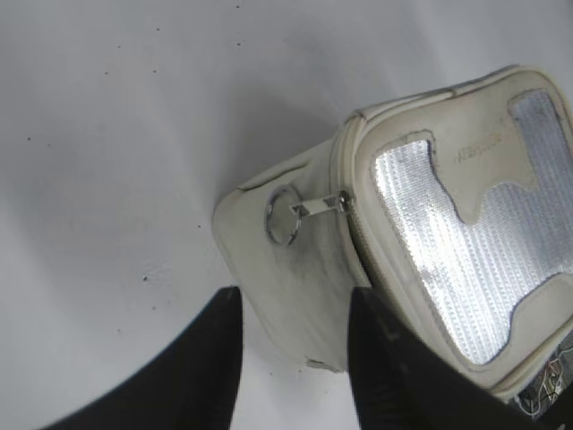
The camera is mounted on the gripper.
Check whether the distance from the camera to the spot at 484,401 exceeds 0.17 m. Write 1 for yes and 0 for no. 0
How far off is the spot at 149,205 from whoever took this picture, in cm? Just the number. 28.2
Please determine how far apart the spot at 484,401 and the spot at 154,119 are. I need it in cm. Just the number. 26.7
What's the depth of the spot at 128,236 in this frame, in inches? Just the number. 10.8
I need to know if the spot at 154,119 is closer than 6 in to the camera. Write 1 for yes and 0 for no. 0
